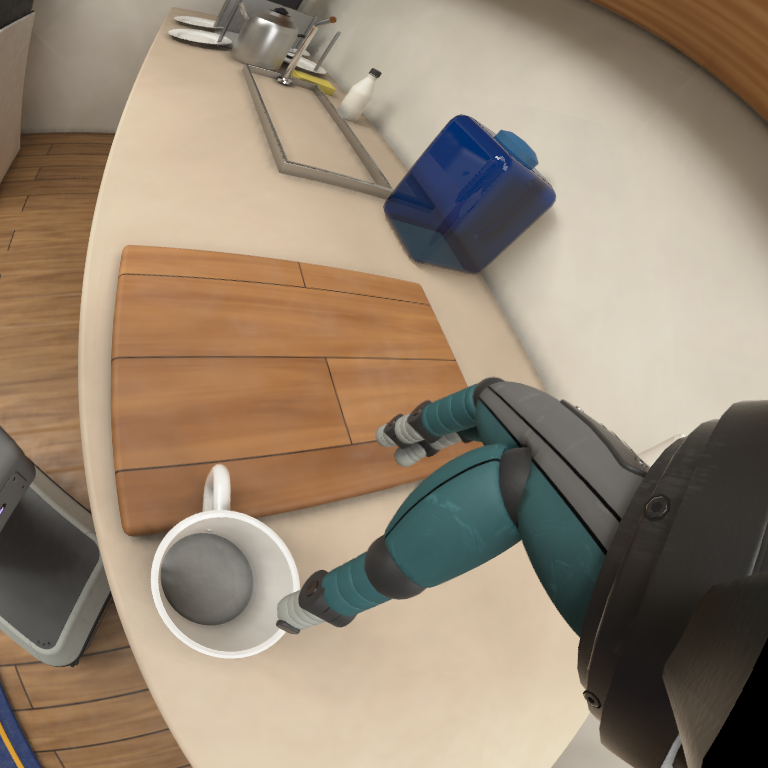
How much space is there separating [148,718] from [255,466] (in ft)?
3.567

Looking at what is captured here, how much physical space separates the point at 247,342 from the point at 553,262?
594 mm

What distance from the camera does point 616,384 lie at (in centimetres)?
58.2

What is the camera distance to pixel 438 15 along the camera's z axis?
72.7 cm

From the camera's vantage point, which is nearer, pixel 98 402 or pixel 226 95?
pixel 98 402

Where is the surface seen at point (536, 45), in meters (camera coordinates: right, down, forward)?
(0.356, -0.790, 0.553)

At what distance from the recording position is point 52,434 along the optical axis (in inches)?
32.84

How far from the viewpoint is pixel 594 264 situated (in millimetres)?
588

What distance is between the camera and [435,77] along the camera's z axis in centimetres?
78.9

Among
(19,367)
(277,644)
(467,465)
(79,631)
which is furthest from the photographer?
(19,367)

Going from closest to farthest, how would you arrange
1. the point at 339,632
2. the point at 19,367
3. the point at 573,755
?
1. the point at 339,632
2. the point at 573,755
3. the point at 19,367

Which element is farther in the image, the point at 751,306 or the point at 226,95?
the point at 226,95

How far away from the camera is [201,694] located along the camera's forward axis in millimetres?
184

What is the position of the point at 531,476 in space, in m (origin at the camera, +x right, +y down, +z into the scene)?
(0.029, 0.018, 0.068)

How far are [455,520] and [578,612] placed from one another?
0.106ft

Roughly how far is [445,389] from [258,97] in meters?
0.793

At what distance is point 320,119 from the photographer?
805 mm

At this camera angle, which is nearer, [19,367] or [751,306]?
[751,306]

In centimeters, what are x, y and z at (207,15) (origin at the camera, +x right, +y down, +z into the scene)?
(-88.9, -185.6, 103.7)

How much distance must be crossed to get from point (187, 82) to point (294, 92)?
362mm

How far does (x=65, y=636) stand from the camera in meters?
0.467

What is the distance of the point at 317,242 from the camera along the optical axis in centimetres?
51.8

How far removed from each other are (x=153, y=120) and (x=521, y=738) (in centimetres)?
109.3
